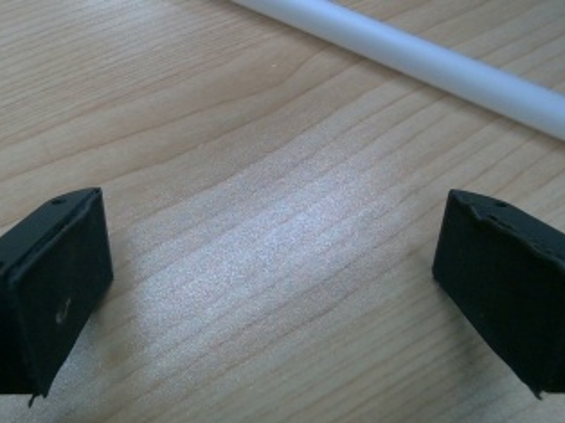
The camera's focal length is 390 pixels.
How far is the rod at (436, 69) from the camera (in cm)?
12.3
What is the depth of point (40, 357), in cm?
6.5
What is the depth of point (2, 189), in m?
0.11
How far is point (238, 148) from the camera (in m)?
0.12
